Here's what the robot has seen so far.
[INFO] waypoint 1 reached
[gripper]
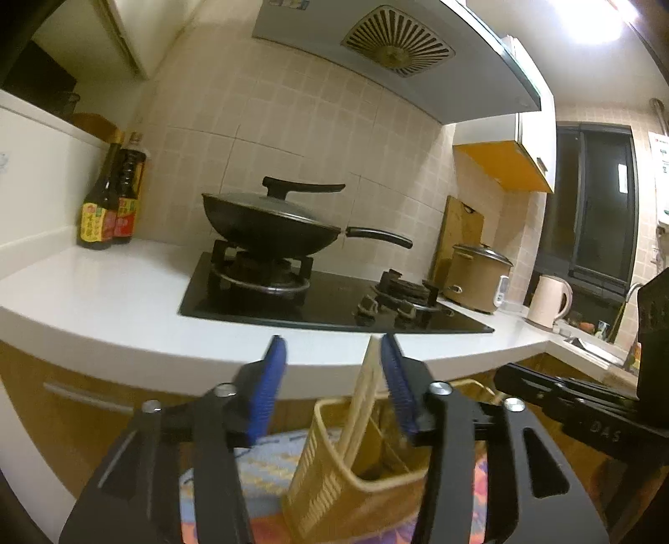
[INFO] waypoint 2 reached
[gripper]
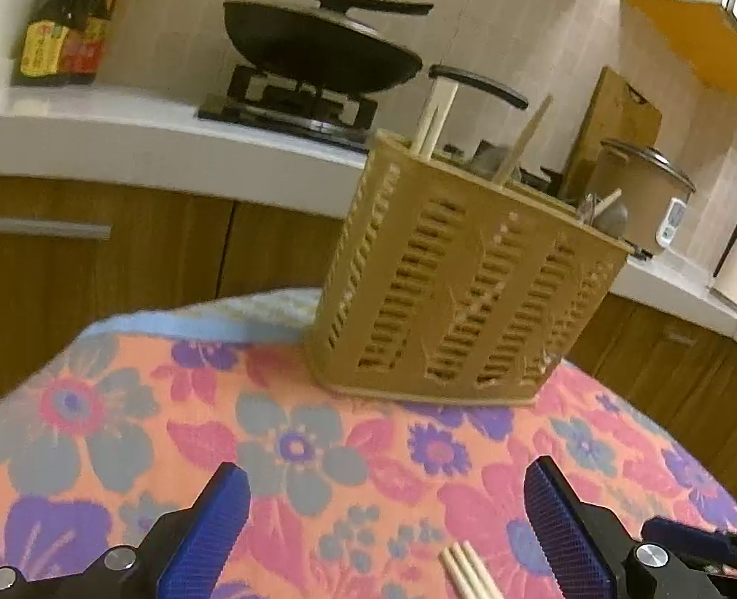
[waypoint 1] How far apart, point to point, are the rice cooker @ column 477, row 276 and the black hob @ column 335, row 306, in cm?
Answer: The actual distance between the rice cooker @ column 477, row 276 and the black hob @ column 335, row 306 is close to 66.3 centimeters.
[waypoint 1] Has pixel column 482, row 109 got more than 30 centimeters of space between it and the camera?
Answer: Yes
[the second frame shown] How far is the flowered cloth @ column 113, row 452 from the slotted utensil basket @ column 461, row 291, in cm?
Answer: Measured in 3D, the distance from the flowered cloth @ column 113, row 452 to the slotted utensil basket @ column 461, row 291 is 19.8 centimeters.
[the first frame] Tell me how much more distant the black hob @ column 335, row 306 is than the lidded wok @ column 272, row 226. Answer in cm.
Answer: Measured from the camera, the black hob @ column 335, row 306 sits behind the lidded wok @ column 272, row 226 by 6.7 centimeters.
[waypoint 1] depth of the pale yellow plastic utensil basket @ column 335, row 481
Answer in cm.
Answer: The camera is separated from the pale yellow plastic utensil basket @ column 335, row 481 by 10.5 centimeters.
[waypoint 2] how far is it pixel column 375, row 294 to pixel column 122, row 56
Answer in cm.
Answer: Going straight from pixel column 375, row 294 to pixel column 122, row 56 covers 83.5 centimeters.
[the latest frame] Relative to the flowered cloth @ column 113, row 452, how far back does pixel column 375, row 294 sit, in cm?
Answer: The depth of pixel column 375, row 294 exceeds that of the flowered cloth @ column 113, row 452 by 7.3 centimeters.
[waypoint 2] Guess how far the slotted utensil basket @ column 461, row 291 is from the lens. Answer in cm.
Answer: From where the picture was taken, the slotted utensil basket @ column 461, row 291 is about 24.9 centimeters away.
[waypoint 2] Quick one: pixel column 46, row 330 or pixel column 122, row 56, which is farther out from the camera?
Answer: When pixel column 122, row 56 and pixel column 46, row 330 are compared by camera distance, the farther is pixel column 122, row 56.
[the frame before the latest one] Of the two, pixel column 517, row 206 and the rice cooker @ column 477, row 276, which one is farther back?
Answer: Seen from the camera, of pixel column 517, row 206 and the rice cooker @ column 477, row 276 the further one is pixel column 517, row 206.
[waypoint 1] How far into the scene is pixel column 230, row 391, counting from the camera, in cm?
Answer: The camera depth at pixel column 230, row 391 is 7.9 centimeters.
